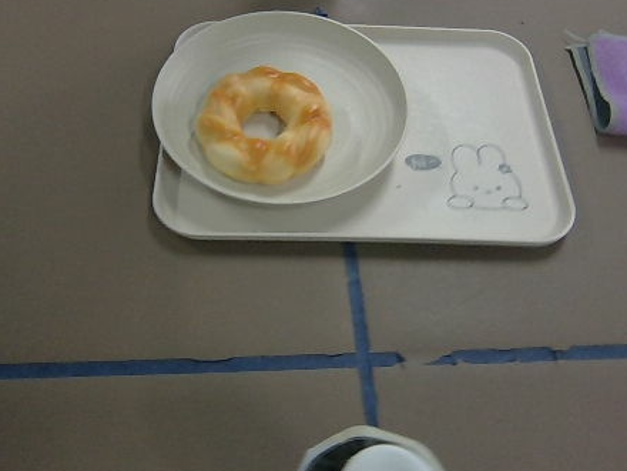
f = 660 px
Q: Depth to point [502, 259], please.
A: 481 millimeters
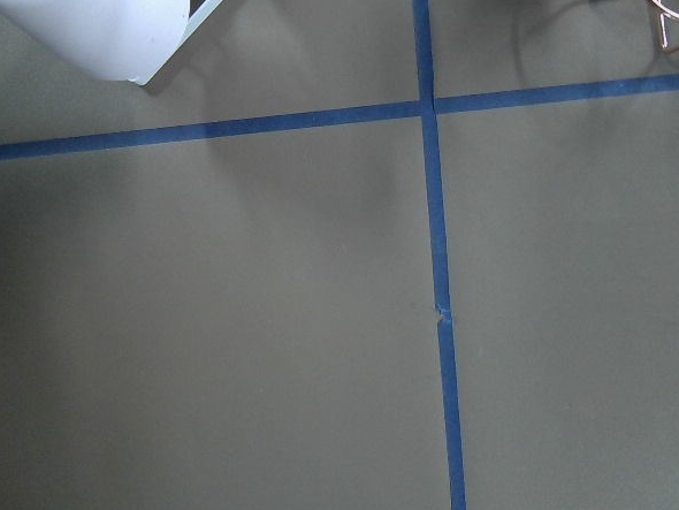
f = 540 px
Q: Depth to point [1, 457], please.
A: 386 millimeters
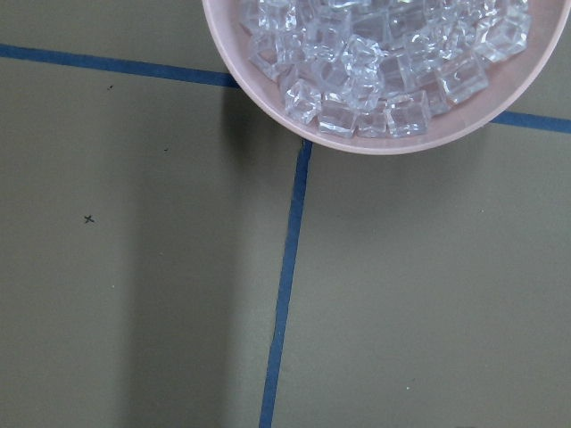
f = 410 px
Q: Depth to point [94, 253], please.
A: 340 millimeters
